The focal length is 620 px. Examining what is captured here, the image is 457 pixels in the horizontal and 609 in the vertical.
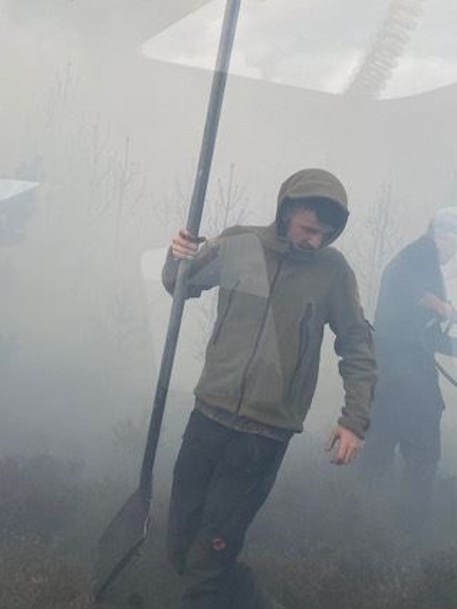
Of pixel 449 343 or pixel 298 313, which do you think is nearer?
pixel 298 313

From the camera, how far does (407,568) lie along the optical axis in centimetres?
488

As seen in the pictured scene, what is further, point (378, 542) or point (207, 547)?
point (378, 542)

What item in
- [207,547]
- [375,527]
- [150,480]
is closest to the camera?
[207,547]

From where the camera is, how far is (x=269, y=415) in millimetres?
3208

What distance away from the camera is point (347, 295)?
3.44 m

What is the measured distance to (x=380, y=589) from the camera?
4326 mm

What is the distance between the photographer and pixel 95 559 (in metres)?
4.30

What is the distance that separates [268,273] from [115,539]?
1.96m

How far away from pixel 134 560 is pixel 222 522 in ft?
4.10

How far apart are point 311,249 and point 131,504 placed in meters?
2.02

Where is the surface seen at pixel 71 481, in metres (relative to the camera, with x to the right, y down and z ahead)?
(-1.56, 1.76, 6.29)

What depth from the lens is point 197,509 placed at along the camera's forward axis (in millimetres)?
3371

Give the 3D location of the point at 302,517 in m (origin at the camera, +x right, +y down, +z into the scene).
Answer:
(0.69, 1.96, 5.77)

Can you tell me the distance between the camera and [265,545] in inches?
199

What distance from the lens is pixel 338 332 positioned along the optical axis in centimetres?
344

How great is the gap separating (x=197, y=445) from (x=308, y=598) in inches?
61.3

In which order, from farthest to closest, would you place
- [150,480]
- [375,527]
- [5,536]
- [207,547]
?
[375,527] → [5,536] → [150,480] → [207,547]

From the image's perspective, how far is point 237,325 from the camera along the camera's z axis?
3374 millimetres

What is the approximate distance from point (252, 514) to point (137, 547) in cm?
88

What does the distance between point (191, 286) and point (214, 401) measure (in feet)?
2.77

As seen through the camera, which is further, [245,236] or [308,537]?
[308,537]

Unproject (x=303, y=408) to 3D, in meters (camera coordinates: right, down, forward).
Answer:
(0.40, 0.55, 3.30)
